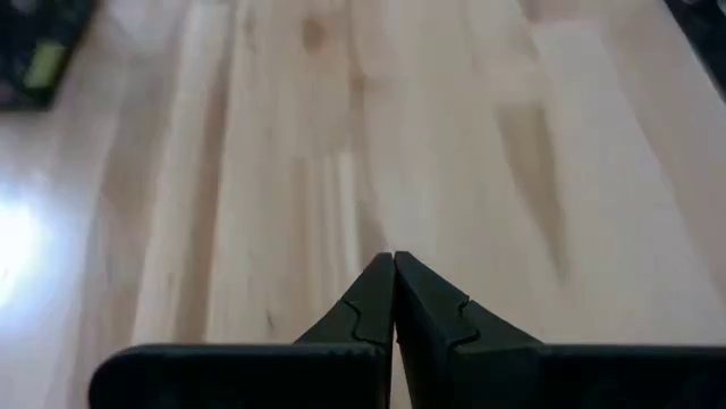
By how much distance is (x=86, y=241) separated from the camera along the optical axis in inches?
9.45

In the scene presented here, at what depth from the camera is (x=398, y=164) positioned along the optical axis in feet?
0.777

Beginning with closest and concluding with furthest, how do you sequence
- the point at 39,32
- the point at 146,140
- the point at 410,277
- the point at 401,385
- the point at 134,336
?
the point at 410,277 → the point at 401,385 → the point at 134,336 → the point at 146,140 → the point at 39,32

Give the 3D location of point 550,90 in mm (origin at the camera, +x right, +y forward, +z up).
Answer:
(125, 247, 79)

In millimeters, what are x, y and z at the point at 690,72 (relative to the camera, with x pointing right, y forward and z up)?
(214, 240, 89)

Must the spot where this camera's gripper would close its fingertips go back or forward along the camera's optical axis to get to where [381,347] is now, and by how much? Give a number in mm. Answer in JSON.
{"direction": "back", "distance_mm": 52}

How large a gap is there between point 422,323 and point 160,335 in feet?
0.634

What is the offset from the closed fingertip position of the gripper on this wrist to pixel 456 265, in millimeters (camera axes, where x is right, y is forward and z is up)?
(41, 97, -13)

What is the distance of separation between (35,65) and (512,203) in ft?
1.246

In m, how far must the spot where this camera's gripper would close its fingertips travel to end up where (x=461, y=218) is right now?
0.118

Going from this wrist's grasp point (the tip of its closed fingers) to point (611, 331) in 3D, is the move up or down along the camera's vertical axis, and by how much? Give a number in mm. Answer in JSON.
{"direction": "down", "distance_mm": 44}

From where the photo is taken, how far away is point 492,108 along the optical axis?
246 millimetres

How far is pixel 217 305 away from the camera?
213 millimetres

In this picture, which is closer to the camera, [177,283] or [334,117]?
[177,283]

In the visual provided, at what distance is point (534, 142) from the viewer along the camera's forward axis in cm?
23.2

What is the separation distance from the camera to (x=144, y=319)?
21.4 cm

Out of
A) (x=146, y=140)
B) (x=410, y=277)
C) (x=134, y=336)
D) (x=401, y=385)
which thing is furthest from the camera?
(x=146, y=140)

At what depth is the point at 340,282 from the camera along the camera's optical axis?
21.0cm

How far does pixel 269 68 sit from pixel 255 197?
0.109 meters

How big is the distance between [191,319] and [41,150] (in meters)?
0.192

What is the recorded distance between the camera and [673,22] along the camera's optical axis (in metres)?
0.258

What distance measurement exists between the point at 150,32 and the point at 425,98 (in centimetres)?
24.8

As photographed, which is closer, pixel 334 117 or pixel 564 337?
pixel 564 337

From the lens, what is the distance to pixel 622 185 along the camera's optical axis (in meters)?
0.215

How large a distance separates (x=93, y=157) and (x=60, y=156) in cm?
2.8

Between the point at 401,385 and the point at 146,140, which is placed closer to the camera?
the point at 401,385

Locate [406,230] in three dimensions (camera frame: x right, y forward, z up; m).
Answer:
(0.024, 0.219, -0.013)
